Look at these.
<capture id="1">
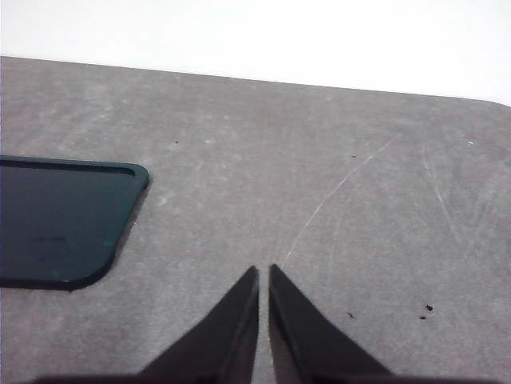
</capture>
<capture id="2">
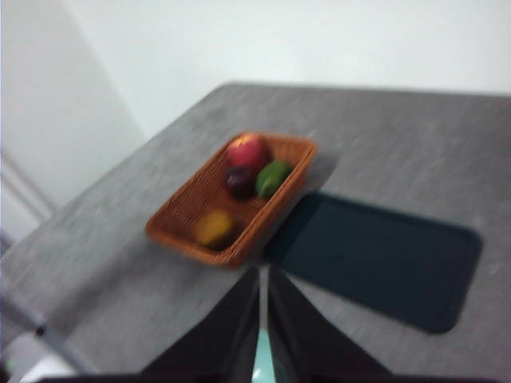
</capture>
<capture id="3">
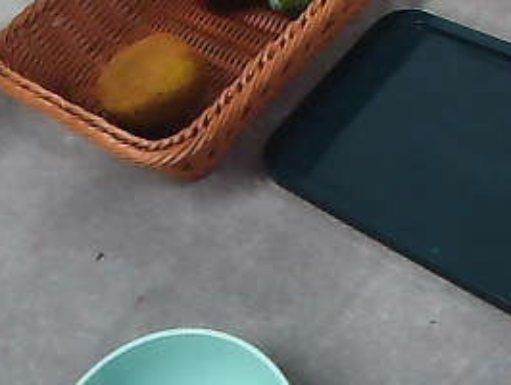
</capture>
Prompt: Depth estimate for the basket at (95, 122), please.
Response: roughly 50.3 centimeters

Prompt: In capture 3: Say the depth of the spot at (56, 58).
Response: roughly 59.6 centimeters

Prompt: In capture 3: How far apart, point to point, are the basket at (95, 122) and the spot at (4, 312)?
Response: roughly 12.2 centimeters

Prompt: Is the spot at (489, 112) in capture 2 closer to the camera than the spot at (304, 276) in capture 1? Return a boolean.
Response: false

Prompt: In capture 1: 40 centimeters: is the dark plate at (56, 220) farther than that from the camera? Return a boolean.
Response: false

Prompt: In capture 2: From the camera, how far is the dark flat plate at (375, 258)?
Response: roughly 49.1 centimeters

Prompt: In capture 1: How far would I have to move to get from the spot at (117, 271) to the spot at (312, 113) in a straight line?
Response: roughly 40.7 centimeters

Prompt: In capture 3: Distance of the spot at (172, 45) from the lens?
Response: roughly 53.8 centimeters

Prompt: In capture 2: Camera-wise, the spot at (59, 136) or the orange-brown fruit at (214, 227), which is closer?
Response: the orange-brown fruit at (214, 227)

